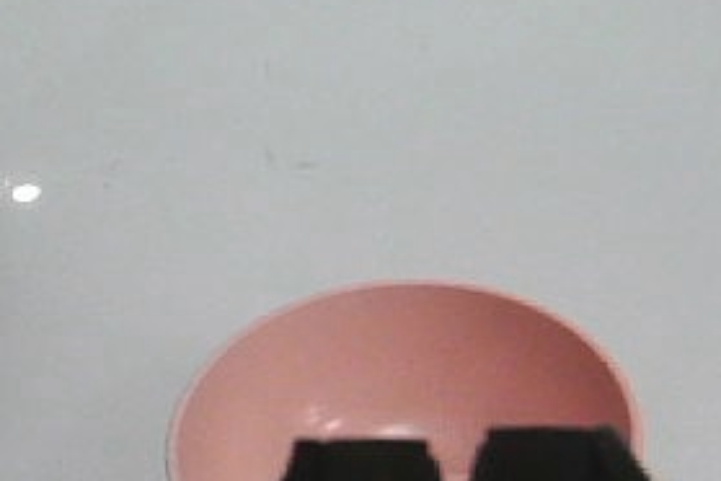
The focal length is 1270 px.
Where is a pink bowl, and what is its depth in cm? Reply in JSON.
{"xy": [383, 365], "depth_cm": 42.0}
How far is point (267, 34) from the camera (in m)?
0.722
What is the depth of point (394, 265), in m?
0.530
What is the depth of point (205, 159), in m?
0.606
